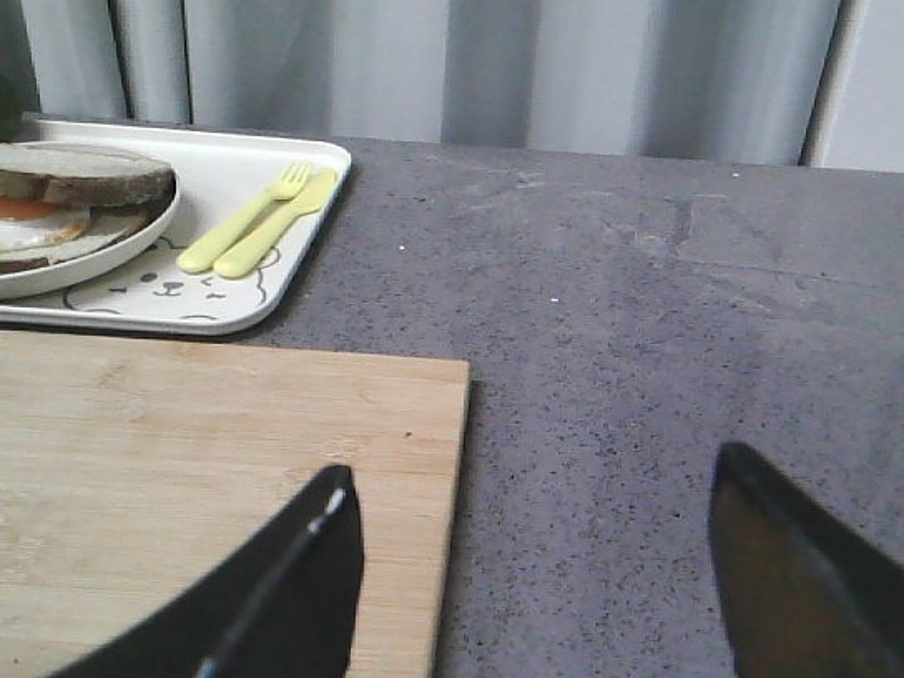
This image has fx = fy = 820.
**Should the TCP slide left or right to align with the white tray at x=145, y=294? Reply in plain English.**
In the photo, the white tray is found to the left of the gripper.

**Please estimate how far the white tray lies ahead of the gripper tips along its pointing axis. Reply in plain English.**
The axial distance from the jaws to the white tray is 35.6 centimeters.

